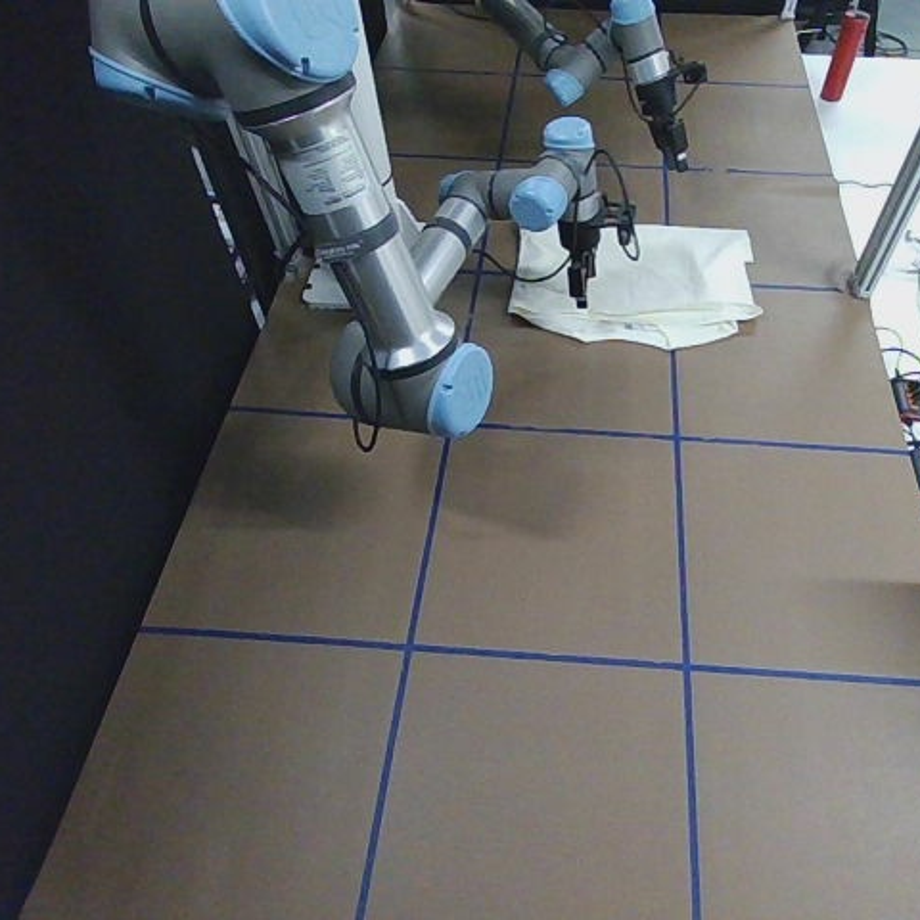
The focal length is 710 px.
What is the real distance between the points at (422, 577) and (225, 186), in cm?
80.5
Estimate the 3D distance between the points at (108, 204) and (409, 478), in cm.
57.1
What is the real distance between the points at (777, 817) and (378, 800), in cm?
50.6
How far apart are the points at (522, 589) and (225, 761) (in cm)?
45.6
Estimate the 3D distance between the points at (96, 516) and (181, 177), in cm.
54.6
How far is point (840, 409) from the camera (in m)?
1.273
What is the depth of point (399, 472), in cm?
119.0
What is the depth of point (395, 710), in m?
0.972
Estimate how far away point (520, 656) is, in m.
1.010
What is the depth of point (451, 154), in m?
1.713
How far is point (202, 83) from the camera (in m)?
0.639
